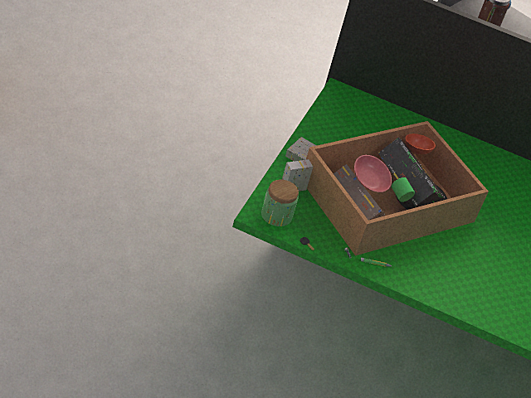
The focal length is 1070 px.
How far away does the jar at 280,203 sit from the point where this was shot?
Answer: 2.76 metres.
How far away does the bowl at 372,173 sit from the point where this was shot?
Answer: 2.91 metres.
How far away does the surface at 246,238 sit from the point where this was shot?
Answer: 3.83 metres.
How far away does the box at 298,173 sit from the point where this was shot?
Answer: 2.88 metres.
